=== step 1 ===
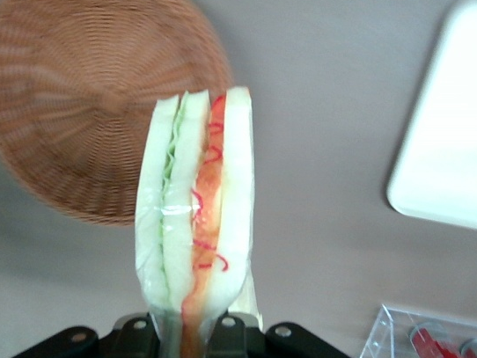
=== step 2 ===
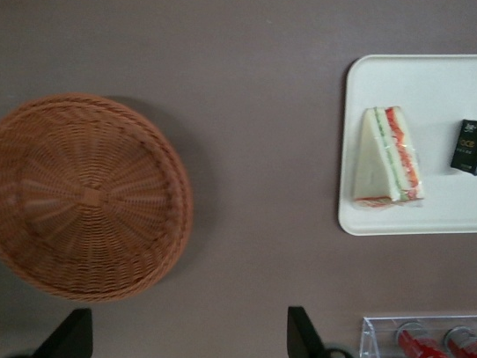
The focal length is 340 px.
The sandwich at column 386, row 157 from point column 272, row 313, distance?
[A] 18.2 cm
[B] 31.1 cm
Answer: B
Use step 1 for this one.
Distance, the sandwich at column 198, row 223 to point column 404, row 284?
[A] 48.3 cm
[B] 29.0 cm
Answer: A
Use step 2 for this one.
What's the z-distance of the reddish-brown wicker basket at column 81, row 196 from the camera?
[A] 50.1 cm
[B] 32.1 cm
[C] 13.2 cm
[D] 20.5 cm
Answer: A
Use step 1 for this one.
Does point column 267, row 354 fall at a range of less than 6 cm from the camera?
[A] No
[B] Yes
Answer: A
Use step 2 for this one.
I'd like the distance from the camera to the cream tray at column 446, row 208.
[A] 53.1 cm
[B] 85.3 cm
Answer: A
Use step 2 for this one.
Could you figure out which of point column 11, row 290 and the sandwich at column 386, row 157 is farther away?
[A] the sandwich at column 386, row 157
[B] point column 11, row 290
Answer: B
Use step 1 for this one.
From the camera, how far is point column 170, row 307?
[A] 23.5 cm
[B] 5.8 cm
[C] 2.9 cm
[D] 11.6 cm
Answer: D
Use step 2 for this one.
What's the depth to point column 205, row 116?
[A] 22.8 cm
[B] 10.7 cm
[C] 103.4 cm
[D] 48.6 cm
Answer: D
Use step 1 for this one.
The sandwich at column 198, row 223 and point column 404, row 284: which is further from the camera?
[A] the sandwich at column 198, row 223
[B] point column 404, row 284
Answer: B
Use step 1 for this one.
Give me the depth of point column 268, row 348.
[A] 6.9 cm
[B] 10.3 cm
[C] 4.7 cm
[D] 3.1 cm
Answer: B
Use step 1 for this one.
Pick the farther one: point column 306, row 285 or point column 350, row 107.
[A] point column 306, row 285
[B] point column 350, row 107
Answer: A
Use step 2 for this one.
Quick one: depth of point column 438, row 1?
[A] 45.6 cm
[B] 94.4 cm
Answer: A
